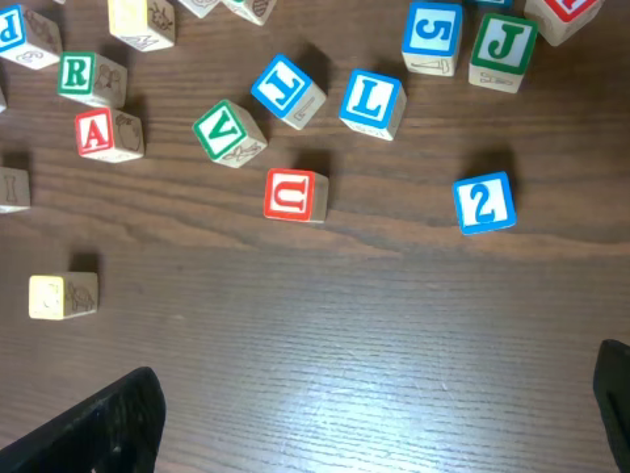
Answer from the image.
Query: If the block seen at (284, 90) started tipping sideways toward the blue-bordered cube seen at (482, 192), which side of the block seen at (284, 90), right or left as the camera sees it, would need a brace?
Result: Right.
Query: Sweeping a sheet leftward across the whole view, which ends up covered last: the blue-bordered cube seen at (482, 192) or the block seen at (284, 90)?
Result: The block.
